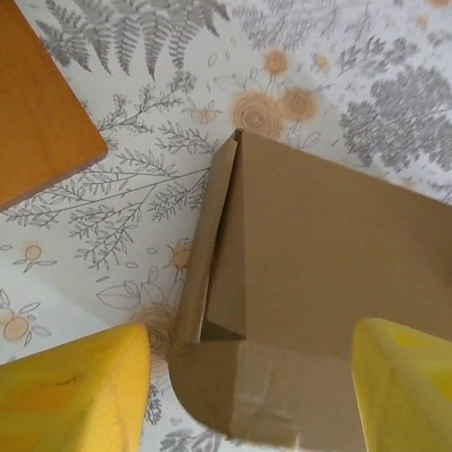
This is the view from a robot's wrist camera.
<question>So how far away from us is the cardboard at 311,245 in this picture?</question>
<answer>roughly 24.5 centimeters</answer>
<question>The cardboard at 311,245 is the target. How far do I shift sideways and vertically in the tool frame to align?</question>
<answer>right by 3.5 centimeters, then down by 6.7 centimeters</answer>
